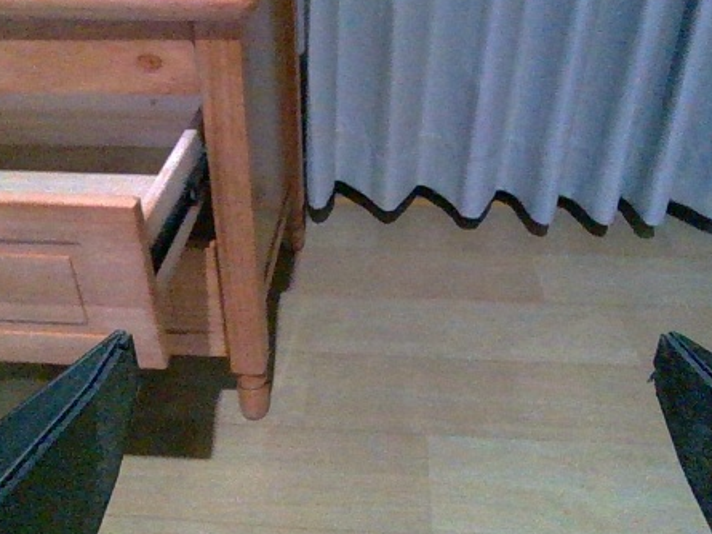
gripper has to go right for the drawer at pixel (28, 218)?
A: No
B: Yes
A
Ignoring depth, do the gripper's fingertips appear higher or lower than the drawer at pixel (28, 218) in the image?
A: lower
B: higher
A
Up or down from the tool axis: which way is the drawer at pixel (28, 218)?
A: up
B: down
B
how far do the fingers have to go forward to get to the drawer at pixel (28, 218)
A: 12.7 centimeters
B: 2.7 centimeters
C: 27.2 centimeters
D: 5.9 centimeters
C
